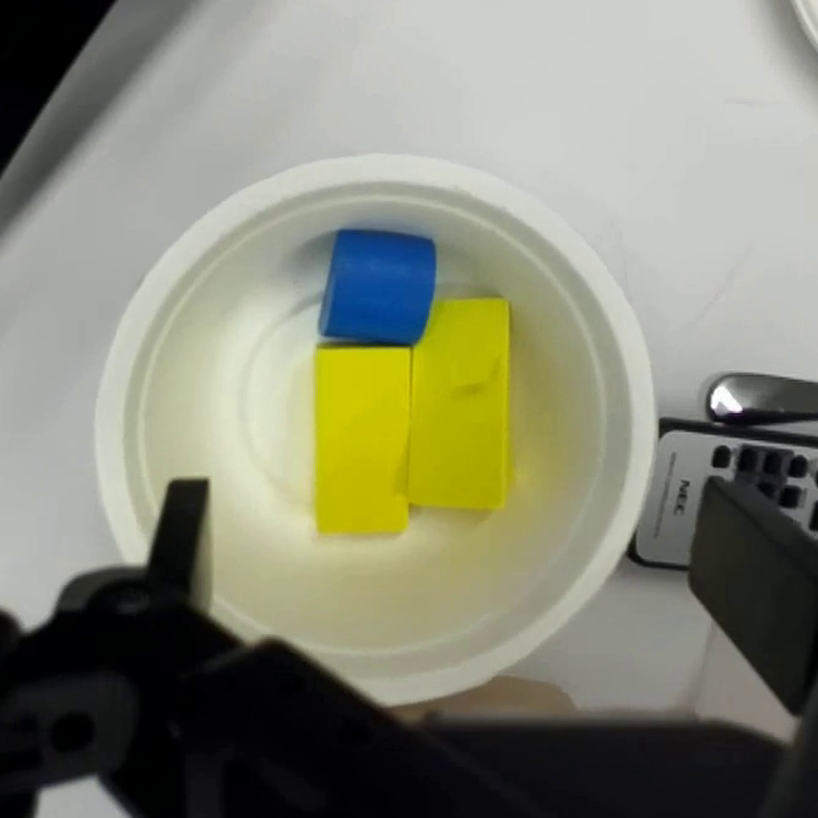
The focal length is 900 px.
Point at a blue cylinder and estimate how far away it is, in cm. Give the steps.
Position in the image: (380, 285)
Endpoints: (373, 345), (385, 232)
Span in the image = √((385 - 373)² + (345 - 232)²) = 114 px
Actual span ≈ 3.5 cm
Distance from the camera = focal length × actual span / span in the image = 900 × 3.5 / 114 = 27.6 cm
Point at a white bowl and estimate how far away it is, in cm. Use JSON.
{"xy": [214, 383], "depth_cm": 29.1}
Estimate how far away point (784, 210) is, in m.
0.296
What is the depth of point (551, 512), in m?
0.274
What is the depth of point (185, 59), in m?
0.277
